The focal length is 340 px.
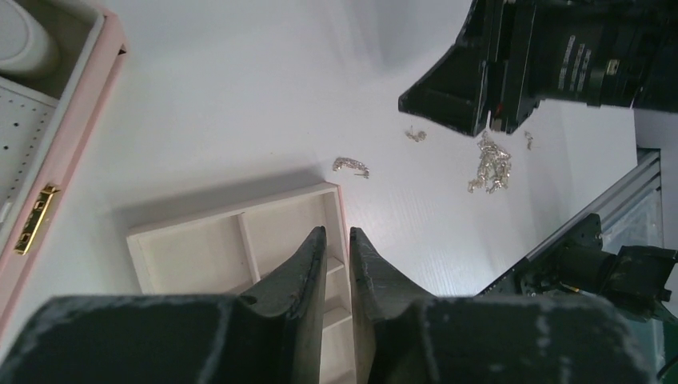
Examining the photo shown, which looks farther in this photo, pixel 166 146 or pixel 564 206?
pixel 564 206

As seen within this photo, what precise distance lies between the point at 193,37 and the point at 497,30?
21.6 cm

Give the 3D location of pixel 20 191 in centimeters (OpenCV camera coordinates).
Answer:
(-15.8, -0.1, 16.8)

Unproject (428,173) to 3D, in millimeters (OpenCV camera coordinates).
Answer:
(98, -23, 385)

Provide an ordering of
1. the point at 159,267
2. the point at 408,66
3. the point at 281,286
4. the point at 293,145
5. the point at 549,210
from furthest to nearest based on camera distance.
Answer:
1. the point at 549,210
2. the point at 408,66
3. the point at 293,145
4. the point at 159,267
5. the point at 281,286

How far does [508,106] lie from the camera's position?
0.219 m

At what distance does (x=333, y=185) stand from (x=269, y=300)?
23.9 centimetres

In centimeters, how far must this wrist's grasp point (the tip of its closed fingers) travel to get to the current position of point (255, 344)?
10.7

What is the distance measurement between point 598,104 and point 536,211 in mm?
321

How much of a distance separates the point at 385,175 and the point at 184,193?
19.3cm

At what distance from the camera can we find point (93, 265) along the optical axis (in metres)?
0.254

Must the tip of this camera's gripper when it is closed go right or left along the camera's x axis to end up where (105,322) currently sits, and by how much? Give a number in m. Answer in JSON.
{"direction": "left", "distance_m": 0.021}

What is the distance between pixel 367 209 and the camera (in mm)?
355

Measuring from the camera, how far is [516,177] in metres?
0.454

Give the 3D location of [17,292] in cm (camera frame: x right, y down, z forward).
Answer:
(-22.3, 6.8, 23.5)

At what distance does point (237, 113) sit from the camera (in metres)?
0.285

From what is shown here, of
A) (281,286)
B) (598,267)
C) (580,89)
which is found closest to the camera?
(281,286)

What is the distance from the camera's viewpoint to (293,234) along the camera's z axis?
0.319 meters

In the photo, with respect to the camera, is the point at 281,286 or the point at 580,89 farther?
the point at 580,89

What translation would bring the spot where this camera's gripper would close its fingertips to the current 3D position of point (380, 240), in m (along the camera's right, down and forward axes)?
(0.045, 0.033, 0.219)

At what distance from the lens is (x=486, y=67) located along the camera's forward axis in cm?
21.8

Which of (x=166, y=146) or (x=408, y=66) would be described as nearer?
(x=166, y=146)

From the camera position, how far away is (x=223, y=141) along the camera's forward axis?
283 mm

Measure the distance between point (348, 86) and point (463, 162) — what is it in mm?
172

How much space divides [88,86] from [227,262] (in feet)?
0.549

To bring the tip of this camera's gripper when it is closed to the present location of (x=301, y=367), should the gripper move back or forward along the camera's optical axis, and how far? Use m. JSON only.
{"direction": "back", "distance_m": 0.086}

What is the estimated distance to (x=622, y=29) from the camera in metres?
0.181
